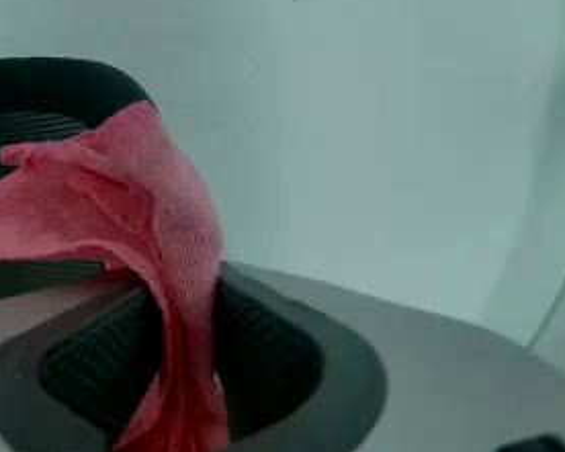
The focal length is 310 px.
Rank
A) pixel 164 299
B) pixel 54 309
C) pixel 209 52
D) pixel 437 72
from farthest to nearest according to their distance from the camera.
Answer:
pixel 437 72 → pixel 209 52 → pixel 164 299 → pixel 54 309

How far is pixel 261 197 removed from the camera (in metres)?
0.305

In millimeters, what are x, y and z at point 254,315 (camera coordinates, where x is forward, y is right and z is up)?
(92, -7, -26)

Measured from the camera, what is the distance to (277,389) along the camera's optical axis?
0.294ft

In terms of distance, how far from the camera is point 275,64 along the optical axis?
0.242m

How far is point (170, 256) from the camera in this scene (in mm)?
96

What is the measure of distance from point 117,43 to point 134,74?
0.031m

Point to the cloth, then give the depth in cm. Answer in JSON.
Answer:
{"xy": [105, 205], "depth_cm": 9.4}

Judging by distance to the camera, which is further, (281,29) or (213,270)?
(281,29)

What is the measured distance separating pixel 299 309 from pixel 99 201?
71mm

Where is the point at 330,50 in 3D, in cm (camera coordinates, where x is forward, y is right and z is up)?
(24.8, 5.0, 14.9)

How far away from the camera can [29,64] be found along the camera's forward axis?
0.132 m

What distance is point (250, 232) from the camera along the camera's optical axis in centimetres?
32.3

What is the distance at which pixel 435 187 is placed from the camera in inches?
14.13

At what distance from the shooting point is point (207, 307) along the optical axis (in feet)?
0.344

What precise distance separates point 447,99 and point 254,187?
0.727 ft

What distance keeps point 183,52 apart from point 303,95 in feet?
0.377

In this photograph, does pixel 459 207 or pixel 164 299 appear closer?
pixel 164 299
